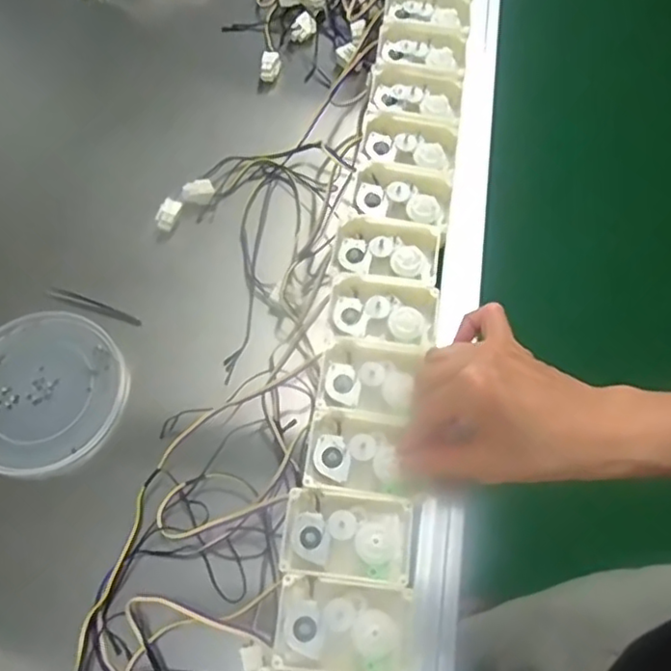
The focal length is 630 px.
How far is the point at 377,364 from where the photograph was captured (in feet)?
1.44

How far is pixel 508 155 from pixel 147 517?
21.06 inches

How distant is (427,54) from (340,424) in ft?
1.16

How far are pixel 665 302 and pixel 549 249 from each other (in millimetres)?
140

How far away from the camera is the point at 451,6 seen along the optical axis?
0.60m

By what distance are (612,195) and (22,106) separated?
1099 mm

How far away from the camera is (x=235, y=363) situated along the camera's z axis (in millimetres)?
626

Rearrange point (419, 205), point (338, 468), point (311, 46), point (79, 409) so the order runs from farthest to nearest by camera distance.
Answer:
1. point (311, 46)
2. point (79, 409)
3. point (419, 205)
4. point (338, 468)

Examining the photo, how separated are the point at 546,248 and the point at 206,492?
1.558 feet

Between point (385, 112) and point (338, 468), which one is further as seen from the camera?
point (385, 112)

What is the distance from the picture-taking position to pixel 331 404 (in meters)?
0.43

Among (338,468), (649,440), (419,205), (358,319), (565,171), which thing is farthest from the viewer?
(565,171)

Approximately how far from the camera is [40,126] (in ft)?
4.18

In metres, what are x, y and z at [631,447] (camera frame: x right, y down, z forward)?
(0.156, 0.059, 0.334)

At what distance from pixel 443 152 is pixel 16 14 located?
3.460 ft

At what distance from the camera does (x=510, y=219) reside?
758 mm

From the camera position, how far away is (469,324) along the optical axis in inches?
16.32

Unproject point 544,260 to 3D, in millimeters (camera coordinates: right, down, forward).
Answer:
(250, -90, 761)

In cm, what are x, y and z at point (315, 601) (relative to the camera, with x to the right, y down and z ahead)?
(-1.2, 15.7, 37.4)

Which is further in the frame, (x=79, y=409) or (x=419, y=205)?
(x=79, y=409)

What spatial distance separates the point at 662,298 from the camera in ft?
2.32

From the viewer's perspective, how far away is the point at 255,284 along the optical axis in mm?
636

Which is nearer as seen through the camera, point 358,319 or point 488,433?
point 488,433
